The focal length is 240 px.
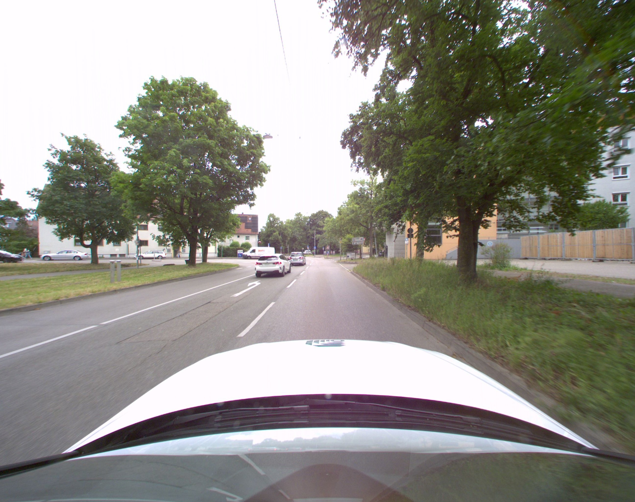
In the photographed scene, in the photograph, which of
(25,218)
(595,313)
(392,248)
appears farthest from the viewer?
(392,248)

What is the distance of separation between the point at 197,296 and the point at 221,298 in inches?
45.1

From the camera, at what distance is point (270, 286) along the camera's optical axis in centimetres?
1098

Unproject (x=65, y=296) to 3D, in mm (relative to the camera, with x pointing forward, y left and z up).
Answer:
(8155, 8802, -1584)

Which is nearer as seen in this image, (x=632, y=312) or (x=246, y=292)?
(x=632, y=312)

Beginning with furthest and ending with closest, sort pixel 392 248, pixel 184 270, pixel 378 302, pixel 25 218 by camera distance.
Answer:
pixel 392 248, pixel 25 218, pixel 184 270, pixel 378 302

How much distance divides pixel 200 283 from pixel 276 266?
13.8ft

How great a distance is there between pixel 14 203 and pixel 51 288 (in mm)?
15918

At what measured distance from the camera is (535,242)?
829 inches

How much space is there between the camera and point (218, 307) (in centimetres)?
691

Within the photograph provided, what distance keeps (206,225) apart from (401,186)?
855 inches

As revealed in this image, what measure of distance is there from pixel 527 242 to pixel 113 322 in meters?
29.2

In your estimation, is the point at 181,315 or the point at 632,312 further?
the point at 181,315

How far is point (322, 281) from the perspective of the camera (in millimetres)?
12588

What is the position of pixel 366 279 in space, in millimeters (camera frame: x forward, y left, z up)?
(11792, -2210, -1463)

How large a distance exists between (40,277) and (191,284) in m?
12.1

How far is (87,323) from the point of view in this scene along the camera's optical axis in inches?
219

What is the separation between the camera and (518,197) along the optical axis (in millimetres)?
7854

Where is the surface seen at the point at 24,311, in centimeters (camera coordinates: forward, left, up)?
(677, 848, -173)

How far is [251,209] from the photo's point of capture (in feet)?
73.9

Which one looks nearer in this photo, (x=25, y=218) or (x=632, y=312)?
(x=632, y=312)

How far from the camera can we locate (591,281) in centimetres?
866

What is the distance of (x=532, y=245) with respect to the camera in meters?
21.4
